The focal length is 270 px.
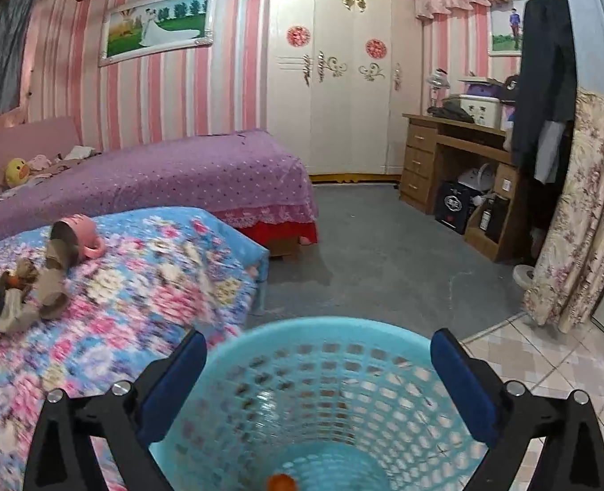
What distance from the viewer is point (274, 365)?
23.5cm

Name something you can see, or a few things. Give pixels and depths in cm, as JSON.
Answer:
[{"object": "light blue plastic basket", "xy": [330, 408], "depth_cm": 27.5}]

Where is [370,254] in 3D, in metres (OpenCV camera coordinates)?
(0.351, 0.044, 1.383)

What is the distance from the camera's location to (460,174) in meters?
1.74

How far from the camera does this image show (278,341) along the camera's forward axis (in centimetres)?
22.9

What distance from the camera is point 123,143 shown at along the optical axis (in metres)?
2.41

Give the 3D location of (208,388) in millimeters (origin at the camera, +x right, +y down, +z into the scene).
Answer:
(-75, 112, 186)

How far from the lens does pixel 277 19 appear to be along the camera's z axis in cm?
176.4

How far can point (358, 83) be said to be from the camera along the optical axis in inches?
85.94

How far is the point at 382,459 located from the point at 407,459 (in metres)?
0.06

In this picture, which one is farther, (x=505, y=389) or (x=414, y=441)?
(x=414, y=441)

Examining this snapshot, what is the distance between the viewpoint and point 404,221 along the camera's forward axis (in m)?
1.77

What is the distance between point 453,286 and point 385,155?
5.967 ft

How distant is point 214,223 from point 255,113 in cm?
258.7

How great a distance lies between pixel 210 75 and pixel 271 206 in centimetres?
223.1

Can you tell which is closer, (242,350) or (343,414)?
(242,350)

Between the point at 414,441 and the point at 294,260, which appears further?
the point at 294,260

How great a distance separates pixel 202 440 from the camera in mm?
172
